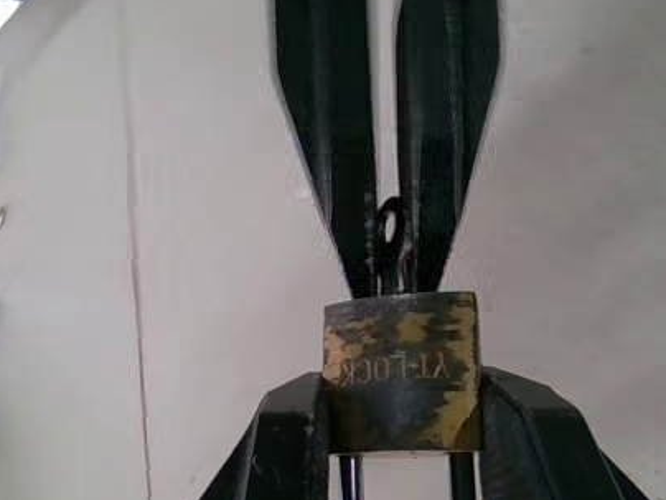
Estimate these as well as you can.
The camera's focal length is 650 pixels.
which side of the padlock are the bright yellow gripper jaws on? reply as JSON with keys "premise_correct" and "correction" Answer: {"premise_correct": false, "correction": "The jaws are black, not bright yellow, and there is one on each side of the padlock."}
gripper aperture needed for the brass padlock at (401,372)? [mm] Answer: 23 mm.
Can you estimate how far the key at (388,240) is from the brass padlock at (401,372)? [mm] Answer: 24 mm.
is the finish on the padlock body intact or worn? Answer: Worn and patchy
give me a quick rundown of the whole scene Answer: A padlock marked YT-LOCK, with the lettering upside down, sits between two dark jaws at the bottom of the view. Two dark tapered pieces come down from the top, with a small black loop between them just above the lock. Behind it all is a plain pale surface with a thin line running down the left side.
